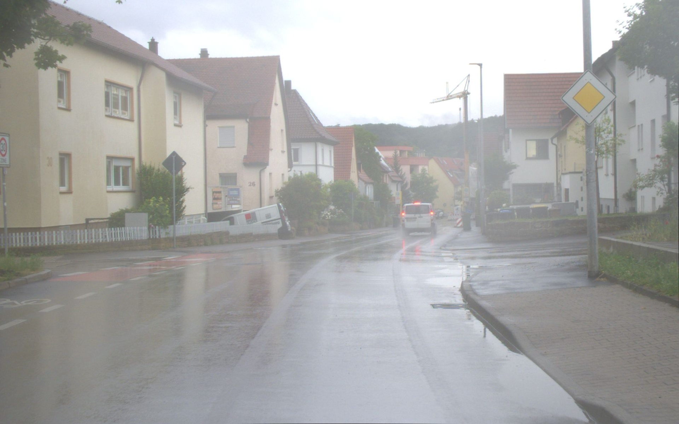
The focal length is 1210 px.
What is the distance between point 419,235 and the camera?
6750cm

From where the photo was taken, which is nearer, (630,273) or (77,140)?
(630,273)

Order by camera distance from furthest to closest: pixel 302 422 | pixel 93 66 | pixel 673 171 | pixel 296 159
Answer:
pixel 296 159
pixel 93 66
pixel 673 171
pixel 302 422

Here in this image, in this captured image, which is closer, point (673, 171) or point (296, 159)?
point (673, 171)

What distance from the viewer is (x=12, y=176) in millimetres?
38604

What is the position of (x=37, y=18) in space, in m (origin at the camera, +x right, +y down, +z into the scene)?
(-4.57, -2.86, 18.46)

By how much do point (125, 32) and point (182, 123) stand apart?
526 centimetres

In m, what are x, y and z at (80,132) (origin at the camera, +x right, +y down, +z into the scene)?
(-8.72, -2.53, 41.10)

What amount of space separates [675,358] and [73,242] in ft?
83.5

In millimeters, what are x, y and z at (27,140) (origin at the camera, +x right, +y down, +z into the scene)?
(-9844, -2140, 38547)

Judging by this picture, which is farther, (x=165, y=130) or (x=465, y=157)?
(x=165, y=130)

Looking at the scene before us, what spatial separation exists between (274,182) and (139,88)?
73.0ft

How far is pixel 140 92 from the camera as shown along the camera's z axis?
48.8 meters

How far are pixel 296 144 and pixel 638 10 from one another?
61.2 meters

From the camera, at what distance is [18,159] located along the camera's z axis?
33.5 metres

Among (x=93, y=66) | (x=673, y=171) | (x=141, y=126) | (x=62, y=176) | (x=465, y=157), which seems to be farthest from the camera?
(x=141, y=126)

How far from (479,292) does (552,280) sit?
1222mm

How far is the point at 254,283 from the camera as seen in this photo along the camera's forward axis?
70.5 metres

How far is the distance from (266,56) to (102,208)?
1296 inches

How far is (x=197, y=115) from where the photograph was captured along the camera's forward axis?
5349 cm

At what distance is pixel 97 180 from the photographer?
4286 cm

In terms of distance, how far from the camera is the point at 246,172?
70.8 meters

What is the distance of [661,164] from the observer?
4301 centimetres
